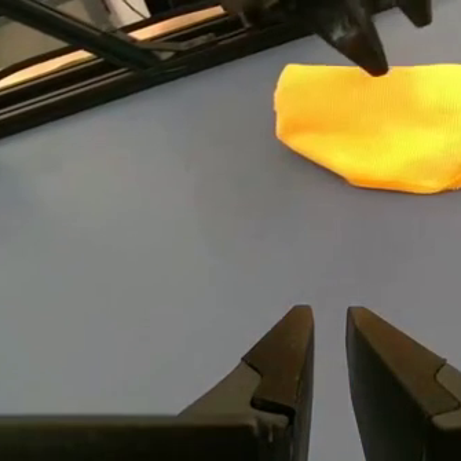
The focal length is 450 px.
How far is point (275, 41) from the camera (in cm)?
48.6
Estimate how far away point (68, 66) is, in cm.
51.5
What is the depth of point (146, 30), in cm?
52.3
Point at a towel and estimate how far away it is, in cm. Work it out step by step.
Position in the image: (395, 124)
Endpoints: (392, 66), (392, 190)
Span in the image = 190 - 66 = 124 px
True span ~ 8.8 cm
Distance = focal length * true span / span in the image = 450 * 8.8 / 124 = 31.9 cm
